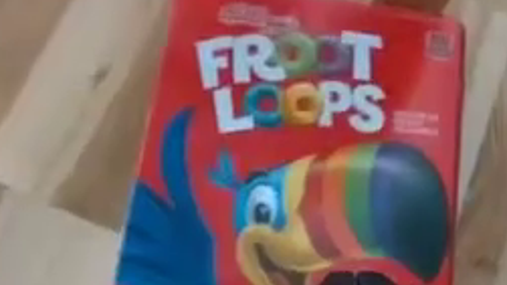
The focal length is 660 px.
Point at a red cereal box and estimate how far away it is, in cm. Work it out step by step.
Location: (299, 160)
Endpoints: (132, 199), (450, 256)
Size in pixels = sqrt((450 - 132)**2 + (256 - 199)**2) = 323 px
Physical size ~ 7.3 cm
Depth = focal length * physical size / size in pixels = 660 * 7.3 / 323 = 14.9 cm
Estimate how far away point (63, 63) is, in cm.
19.8
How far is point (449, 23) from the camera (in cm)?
16.6
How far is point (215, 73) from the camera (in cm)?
15.5
